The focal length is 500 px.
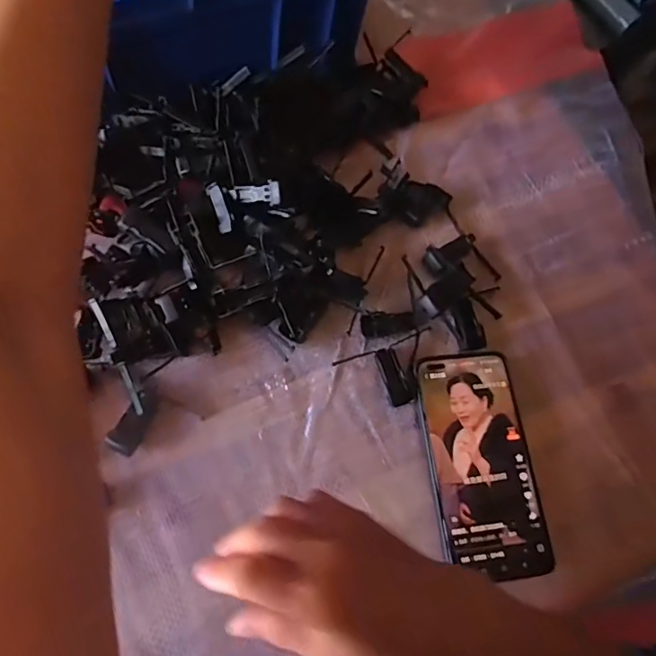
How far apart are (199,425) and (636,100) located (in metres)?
1.056

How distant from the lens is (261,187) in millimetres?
393

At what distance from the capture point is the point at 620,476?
15.42 inches

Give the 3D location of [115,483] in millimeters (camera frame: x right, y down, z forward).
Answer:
(-145, 105, 345)

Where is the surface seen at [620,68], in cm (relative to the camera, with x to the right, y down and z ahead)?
(53.6, -47.5, 91.8)

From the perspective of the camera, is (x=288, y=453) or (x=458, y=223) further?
(x=458, y=223)

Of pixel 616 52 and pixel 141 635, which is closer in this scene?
pixel 141 635

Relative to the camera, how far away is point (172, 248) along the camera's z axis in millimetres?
387

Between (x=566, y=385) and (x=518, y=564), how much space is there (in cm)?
15.0

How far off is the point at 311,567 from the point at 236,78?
0.373 m

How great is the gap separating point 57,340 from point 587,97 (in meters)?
0.593

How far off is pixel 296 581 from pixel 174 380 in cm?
18.9

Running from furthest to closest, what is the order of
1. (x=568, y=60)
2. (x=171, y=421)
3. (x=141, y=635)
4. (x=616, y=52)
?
(x=616, y=52) > (x=568, y=60) > (x=171, y=421) > (x=141, y=635)

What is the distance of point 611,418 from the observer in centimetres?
41.3

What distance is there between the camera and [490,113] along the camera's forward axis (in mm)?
522

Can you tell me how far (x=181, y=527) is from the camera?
0.352 meters

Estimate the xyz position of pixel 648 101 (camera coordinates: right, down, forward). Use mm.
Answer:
(638, -452, 998)

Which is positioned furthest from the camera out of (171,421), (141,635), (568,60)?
(568,60)

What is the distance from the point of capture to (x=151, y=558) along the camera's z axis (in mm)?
339

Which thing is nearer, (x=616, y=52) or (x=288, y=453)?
(x=288, y=453)

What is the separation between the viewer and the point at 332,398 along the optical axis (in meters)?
0.394

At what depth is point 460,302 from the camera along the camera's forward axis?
1.406 ft
